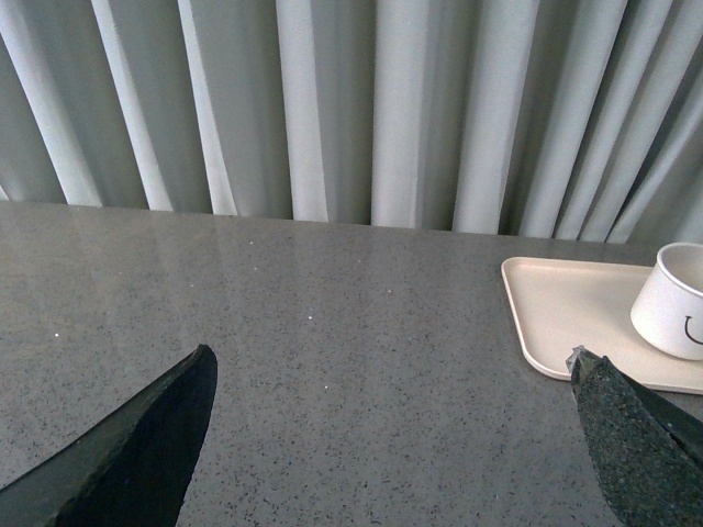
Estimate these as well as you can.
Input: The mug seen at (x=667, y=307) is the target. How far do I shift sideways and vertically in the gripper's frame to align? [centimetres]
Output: Move 29.1 cm right and 16.7 cm down.
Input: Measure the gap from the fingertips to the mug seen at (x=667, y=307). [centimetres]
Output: 42.5 cm from the fingertips.
